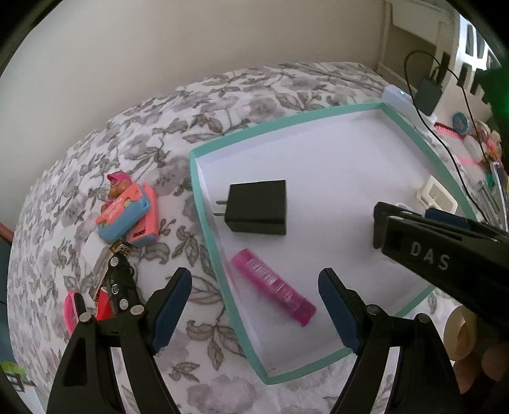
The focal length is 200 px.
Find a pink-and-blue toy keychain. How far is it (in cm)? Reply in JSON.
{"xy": [129, 217], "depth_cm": 16.7}
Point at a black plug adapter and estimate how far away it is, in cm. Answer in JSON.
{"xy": [258, 207], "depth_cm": 15.8}
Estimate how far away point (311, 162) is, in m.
0.206
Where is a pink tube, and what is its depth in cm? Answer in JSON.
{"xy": [274, 287], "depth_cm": 14.5}
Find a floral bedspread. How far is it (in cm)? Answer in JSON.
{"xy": [254, 96], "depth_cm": 28.5}
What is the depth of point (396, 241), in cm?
7.8
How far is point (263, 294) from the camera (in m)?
0.154
